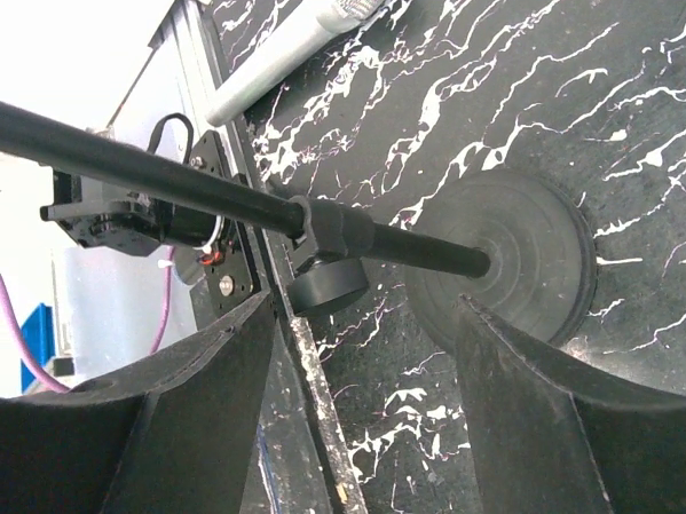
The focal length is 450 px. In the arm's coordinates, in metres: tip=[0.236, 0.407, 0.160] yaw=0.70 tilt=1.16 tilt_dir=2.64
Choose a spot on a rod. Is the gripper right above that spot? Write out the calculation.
Rod: pixel (39, 139)
Going straight down, the gripper lands at: (362, 303)
Offset right in the picture ≈ -0.025 m
Offset up in the picture ≈ 0.037 m
Picture right, in the arm's axes = (cos(yaw), sin(yaw)) = (cos(0.70), sin(0.70)) = (0.765, 0.644)
Picture up, in the arm's axes = (-sin(yaw), cos(yaw)) = (-0.644, 0.765)
Move = offset right × picture right + offset up × picture up = -0.025 × (0.765, 0.644) + 0.037 × (-0.644, 0.765) = (-0.043, 0.012) m
Goal = tip + move = (0.236, 0.407) + (-0.043, 0.012) = (0.193, 0.419) m
Distance to move = √((-0.043)² + 0.012²) = 0.045 m
Lined up (within 0.02 m)? 0.045 ≥ 0.02, so no
